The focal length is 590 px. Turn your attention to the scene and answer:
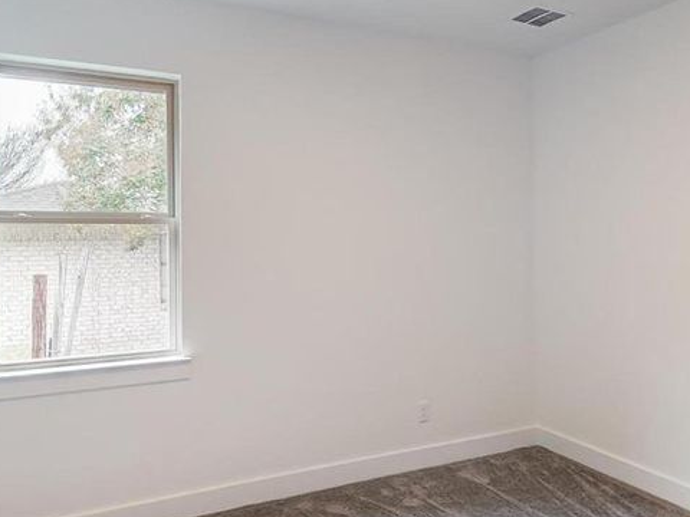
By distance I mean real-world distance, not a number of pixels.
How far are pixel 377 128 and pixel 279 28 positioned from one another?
740 mm

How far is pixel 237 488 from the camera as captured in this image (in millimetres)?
3019

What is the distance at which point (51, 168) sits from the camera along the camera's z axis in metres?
2.77

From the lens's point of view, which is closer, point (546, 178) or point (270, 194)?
point (270, 194)

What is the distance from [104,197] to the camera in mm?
2853

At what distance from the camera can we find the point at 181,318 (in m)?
2.94

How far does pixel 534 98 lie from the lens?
376cm

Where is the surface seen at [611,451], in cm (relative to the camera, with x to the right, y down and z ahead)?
(153, 110, 326)

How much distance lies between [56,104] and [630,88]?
9.42 feet

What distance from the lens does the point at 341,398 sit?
330 cm

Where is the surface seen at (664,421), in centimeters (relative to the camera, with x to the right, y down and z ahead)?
(166, 84, 293)

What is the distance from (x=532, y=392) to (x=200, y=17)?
298cm

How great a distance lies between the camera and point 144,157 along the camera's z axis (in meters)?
2.92

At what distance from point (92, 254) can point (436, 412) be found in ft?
6.79

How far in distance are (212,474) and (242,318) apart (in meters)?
0.77

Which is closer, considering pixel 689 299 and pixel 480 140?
pixel 689 299

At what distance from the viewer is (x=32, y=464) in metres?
2.70

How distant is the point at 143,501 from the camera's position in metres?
2.86

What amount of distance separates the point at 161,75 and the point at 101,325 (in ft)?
3.95

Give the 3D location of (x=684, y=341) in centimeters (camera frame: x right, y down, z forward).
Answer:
(171, 41, 282)
